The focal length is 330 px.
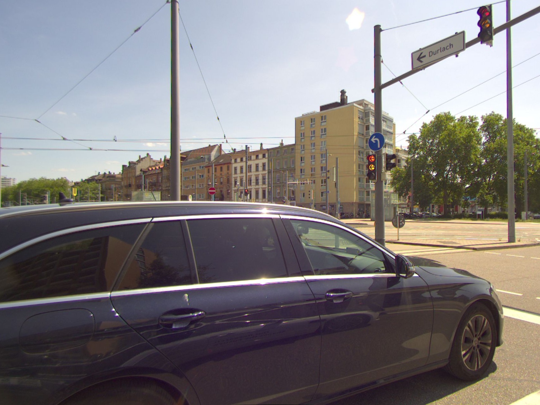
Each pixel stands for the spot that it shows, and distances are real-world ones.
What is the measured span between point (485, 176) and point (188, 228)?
77450 millimetres

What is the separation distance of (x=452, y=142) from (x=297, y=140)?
32.9m

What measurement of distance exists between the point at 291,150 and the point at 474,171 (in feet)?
126

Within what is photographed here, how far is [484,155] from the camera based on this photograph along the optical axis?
65855 millimetres

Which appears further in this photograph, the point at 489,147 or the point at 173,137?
the point at 489,147

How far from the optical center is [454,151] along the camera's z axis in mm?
58328

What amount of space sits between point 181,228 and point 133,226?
27cm

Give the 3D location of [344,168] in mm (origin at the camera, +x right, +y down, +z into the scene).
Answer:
(15593, -6727, 68988)

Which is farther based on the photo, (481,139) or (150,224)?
(481,139)

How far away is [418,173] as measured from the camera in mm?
64394

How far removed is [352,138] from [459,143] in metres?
19.7

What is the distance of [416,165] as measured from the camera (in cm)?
6459

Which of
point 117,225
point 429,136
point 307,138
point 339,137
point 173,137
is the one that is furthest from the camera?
point 307,138

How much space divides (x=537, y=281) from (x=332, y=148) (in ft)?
217

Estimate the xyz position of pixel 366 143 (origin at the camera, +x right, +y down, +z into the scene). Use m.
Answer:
(3.23, -1.90, 11.10)

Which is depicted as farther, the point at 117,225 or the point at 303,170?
the point at 303,170

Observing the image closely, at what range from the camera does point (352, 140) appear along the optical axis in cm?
6808

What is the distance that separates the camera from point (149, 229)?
1897 millimetres

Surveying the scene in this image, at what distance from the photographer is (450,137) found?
58.1m

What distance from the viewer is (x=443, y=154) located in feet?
192

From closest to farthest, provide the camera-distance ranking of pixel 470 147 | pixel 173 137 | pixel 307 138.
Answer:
pixel 173 137
pixel 470 147
pixel 307 138

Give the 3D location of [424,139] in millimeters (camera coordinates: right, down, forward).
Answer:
(30088, -11791, 64124)

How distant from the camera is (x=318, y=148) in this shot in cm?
7374
